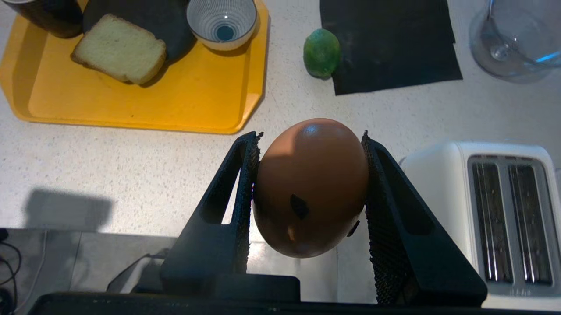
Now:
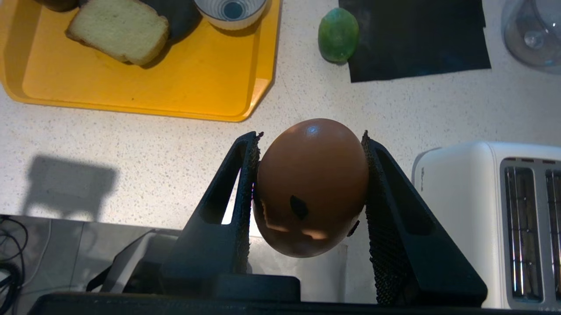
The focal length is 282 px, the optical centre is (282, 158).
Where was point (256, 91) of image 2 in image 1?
[248, 105]
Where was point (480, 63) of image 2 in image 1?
[452, 75]
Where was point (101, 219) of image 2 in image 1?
[101, 230]
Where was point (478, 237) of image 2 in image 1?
[452, 227]
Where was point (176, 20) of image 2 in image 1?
[173, 43]
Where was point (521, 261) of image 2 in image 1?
[494, 250]
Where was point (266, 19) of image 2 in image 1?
[255, 40]
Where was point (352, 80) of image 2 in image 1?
[336, 93]
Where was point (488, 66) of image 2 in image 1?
[460, 77]
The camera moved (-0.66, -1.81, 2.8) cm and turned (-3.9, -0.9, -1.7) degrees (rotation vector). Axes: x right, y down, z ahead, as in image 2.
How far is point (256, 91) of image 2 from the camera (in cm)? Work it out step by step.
Same point in image 1: (248, 105)
Lens distortion: small
Corrected for the turn = (248, 105) rotated by (3.9, 0.9, 1.7) degrees = (254, 84)
Shift in y = 84 - 91 = -7 px, too small to triangulate
Depth by eye ~ 42.0 cm
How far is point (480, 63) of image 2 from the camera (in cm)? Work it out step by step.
Same point in image 1: (452, 75)
Lens distortion: small
Corrected for the turn = (452, 75) rotated by (3.9, 0.9, 1.7) degrees = (465, 58)
Shift in x = 465 - 480 = -15 px
Pixels from centre = 465 - 282 = 183 px
Depth = (focal length * move right - pixels from centre * move ahead) / shift = (282 * (-0.66) - 183 * 2.8) / (-15) = (-186.12 - 512.4) / (-15) = -698.52 / (-15) = 46.6 cm
